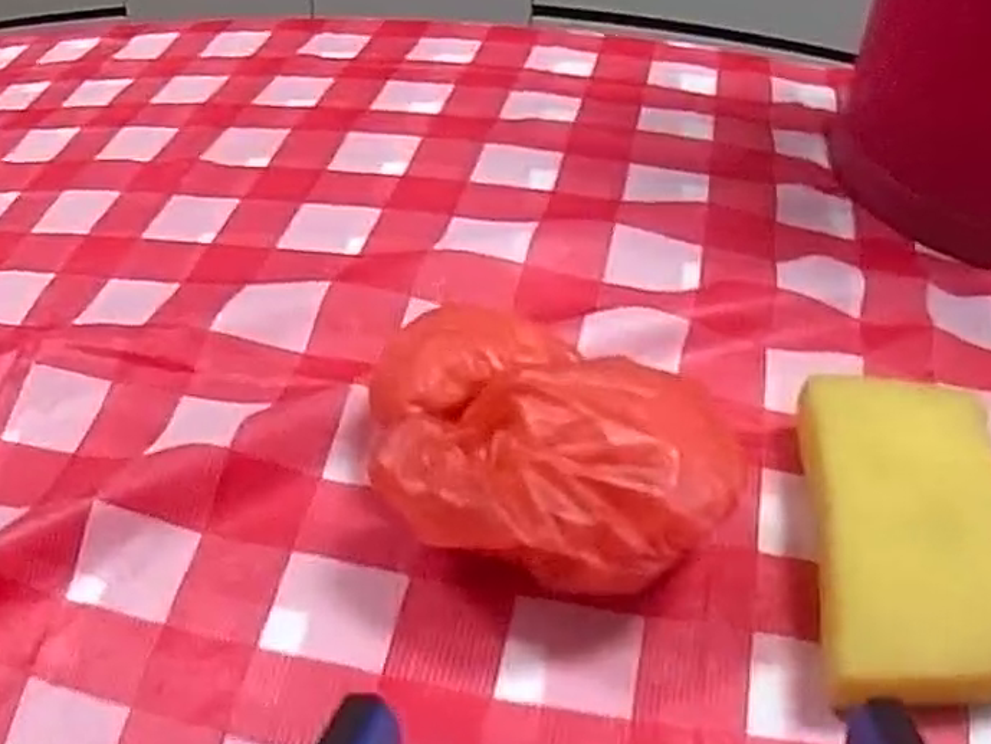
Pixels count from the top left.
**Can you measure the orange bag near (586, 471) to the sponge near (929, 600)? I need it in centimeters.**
It comes to 9.4 centimeters.

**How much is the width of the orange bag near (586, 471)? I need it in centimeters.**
My estimate is 5.0 centimeters.

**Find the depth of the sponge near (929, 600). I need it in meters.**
0.212 meters from the camera.

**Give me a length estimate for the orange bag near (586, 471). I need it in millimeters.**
Roughly 93 millimeters at its longest.

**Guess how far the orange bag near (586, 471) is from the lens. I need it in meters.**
Looks like 0.191 meters.

